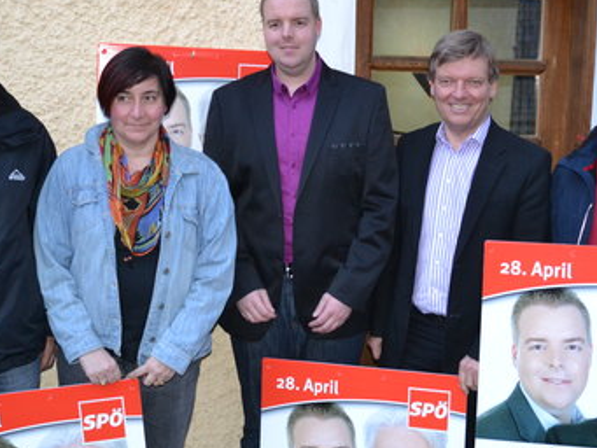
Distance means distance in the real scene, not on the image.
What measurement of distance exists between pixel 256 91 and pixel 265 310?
2.40 ft

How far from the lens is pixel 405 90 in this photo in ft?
11.6

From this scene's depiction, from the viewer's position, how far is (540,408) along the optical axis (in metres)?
2.16

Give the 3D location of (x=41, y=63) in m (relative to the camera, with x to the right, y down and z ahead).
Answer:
(-1.03, -0.64, 2.91)

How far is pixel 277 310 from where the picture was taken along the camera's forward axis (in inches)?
96.2

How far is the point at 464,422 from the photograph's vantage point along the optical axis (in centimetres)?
231

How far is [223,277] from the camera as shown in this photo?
2.22 meters

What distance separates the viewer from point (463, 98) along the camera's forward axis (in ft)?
7.49

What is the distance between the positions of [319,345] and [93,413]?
76 centimetres

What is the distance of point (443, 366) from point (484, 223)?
0.49m

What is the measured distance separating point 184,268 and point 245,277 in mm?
276

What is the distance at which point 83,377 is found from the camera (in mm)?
2244

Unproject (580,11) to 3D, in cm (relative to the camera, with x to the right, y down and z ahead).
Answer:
(139, -105, 360)

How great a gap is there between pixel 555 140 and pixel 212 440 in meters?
2.24

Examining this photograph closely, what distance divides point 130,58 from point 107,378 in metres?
0.94

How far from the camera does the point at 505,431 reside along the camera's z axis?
7.18 ft

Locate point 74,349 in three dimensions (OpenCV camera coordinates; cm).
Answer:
(-65, 36, 211)

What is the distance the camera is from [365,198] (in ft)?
7.81
